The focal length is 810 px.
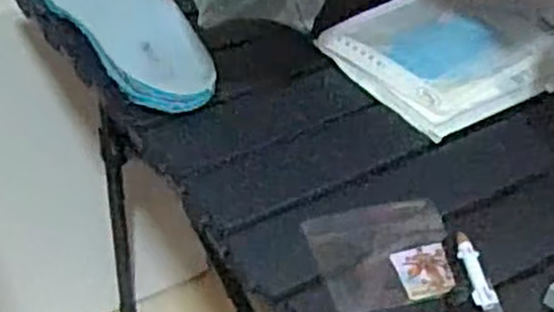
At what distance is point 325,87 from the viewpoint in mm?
591

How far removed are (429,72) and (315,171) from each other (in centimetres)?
13.5

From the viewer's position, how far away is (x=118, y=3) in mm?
665

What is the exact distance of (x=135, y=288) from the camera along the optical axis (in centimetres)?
103.6

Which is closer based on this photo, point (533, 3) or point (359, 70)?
point (359, 70)

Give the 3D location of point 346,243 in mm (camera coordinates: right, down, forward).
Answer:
(41, 52, 479)

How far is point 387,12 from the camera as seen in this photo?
678mm

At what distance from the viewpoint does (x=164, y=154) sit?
547 mm

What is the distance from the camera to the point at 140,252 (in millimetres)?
1034

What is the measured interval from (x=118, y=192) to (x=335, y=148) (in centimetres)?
41.5

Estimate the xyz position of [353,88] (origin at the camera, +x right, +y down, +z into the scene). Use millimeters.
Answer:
(55, -48, 591)

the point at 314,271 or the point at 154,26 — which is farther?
the point at 154,26

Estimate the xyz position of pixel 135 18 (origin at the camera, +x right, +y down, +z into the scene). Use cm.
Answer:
(-11.2, -10.8, 64.5)

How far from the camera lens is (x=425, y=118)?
1.867 ft

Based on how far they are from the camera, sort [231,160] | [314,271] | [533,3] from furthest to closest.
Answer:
[533,3] > [231,160] > [314,271]

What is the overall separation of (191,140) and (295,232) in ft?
0.374

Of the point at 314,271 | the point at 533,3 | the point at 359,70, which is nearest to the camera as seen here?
the point at 314,271

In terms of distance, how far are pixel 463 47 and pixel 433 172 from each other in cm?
14.2

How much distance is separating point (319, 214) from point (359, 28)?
0.209m

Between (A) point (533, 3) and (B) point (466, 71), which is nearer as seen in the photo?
(B) point (466, 71)

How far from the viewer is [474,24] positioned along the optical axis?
26.15 inches

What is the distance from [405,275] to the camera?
1.517ft

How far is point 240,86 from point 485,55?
7.60 inches
